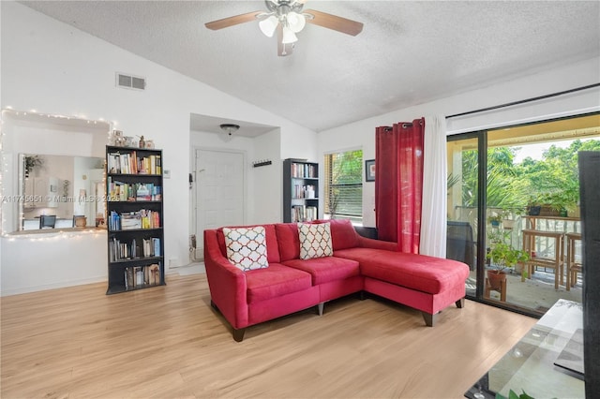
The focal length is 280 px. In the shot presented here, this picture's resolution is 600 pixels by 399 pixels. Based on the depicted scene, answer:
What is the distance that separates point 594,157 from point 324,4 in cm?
250

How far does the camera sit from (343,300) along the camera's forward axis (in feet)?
10.4

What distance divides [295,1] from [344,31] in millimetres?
417

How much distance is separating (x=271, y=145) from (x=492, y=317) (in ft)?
13.3

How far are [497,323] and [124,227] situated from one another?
13.8 ft

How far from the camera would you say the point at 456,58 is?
268 cm

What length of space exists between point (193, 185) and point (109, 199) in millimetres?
1742

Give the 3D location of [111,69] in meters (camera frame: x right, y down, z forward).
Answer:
(-2.46, -1.69, 3.64)

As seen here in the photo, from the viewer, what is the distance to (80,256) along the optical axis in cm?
358

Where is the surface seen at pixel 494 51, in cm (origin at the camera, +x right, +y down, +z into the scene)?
(174, -133, 250)

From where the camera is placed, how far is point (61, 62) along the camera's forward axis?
3.39 meters

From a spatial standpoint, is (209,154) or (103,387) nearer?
(103,387)

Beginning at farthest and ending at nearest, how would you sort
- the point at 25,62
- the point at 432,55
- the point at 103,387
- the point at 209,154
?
the point at 209,154 → the point at 25,62 → the point at 432,55 → the point at 103,387

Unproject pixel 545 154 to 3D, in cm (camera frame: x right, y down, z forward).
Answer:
(250, -46, 286)

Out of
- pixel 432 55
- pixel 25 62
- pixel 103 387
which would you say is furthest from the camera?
pixel 25 62

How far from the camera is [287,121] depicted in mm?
4957

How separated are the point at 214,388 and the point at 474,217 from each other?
10.3 feet

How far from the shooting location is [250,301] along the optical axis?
229 cm

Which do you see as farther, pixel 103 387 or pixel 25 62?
pixel 25 62

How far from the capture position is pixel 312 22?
2.08m

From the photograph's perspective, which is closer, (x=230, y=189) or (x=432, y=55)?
(x=432, y=55)

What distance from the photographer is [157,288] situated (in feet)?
11.6

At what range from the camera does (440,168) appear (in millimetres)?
3277
